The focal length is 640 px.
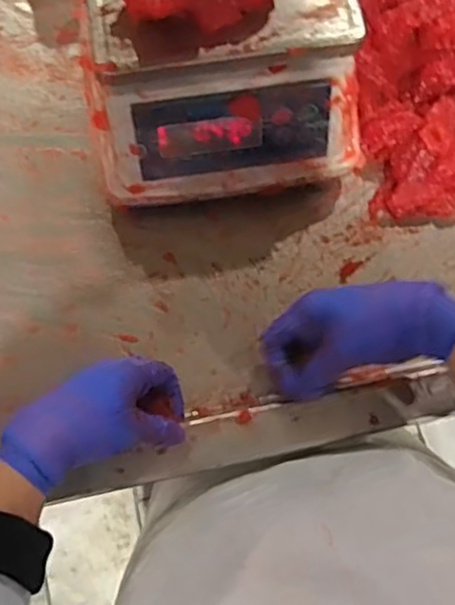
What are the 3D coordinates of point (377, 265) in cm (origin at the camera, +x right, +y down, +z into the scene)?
(13.7, -3.5, 59.2)

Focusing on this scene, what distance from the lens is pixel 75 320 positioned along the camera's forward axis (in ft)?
1.869

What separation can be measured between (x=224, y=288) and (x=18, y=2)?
1.219 ft

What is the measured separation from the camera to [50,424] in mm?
412

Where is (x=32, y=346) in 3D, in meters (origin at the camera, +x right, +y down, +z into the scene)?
(-0.172, 0.038, 0.560)

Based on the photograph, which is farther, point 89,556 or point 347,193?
point 89,556

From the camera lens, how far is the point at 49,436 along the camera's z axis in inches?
16.15

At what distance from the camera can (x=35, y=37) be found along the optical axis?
24.63 inches

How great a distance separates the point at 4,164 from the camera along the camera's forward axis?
599 mm

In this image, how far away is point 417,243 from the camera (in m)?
0.598

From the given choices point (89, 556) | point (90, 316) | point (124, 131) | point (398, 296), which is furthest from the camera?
point (89, 556)

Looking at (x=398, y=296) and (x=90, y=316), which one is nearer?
(x=398, y=296)

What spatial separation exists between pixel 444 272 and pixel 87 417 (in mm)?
355

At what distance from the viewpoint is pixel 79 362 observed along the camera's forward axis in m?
0.564

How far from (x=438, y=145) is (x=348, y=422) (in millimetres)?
258

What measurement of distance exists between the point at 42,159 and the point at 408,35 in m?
0.369

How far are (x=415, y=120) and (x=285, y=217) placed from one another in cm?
14.6

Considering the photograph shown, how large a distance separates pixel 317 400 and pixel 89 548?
0.941 m

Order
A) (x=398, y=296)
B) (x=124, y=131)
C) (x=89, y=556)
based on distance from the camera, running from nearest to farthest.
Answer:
(x=398, y=296), (x=124, y=131), (x=89, y=556)

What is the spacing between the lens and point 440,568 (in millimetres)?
253

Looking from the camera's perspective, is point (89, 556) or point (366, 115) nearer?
point (366, 115)

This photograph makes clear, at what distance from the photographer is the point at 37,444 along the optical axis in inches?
15.91

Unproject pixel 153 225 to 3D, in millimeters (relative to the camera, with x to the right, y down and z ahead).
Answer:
(-69, -73, 595)
